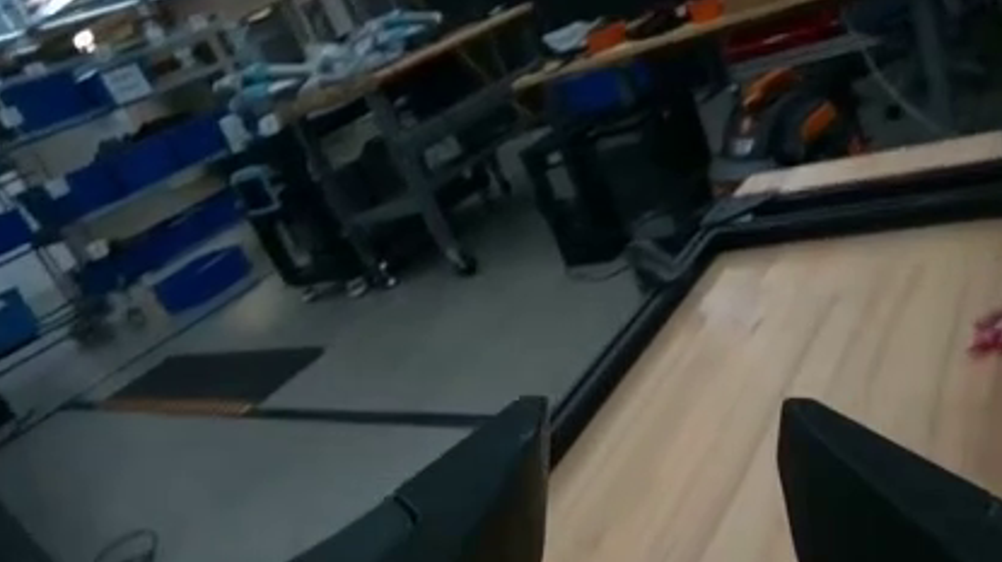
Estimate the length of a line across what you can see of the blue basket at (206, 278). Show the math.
Actual size ≈ 56.4 cm
Opposite edges: (160, 303), (246, 254)
Size in pixels = √((246 - 160)² + (303 - 254)²) = 99 px
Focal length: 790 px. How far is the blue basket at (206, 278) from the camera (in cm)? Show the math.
Depth = focal length · actual size / size in pixels = 790 · 56.4 / 99 = 450.1 cm
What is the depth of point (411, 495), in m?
0.07
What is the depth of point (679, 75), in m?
3.22
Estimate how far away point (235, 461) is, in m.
2.75
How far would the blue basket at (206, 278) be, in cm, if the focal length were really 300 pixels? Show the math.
Depth = focal length · actual size / size in pixels = 300 · 56.4 / 99 = 170.9 cm
